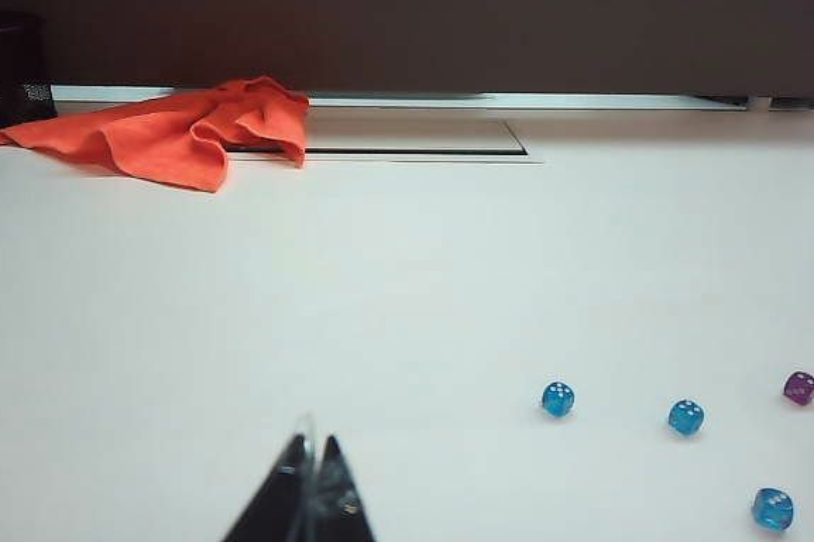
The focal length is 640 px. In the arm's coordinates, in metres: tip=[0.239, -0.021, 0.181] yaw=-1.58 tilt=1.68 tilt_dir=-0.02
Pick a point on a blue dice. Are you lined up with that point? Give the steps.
Blue dice: pixel (772, 510)
Spot straight below the gripper: below the image
Offset right in the image ≈ 0.173 m
Offset up in the image ≈ 0.122 m
Image right, in the arm's axes = (cos(yaw), sin(yaw)) = (cos(-1.58), sin(-1.58)) = (-0.009, -1.000)
Image up, in the arm's axes = (-sin(yaw), cos(yaw)) = (1.000, -0.009)
Move = offset right × image right + offset up × image up = 0.173 × (-0.009, -1.000) + 0.122 × (1.000, -0.009) = (0.120, -0.174) m
Goal = tip + move = (0.239, -0.021) + (0.120, -0.174) = (0.359, -0.195) m
Length of the move = √(0.120² + (-0.174)²) = 0.211 m
Lined up (within 0.02 m)? 0.211 ≥ 0.02, so no
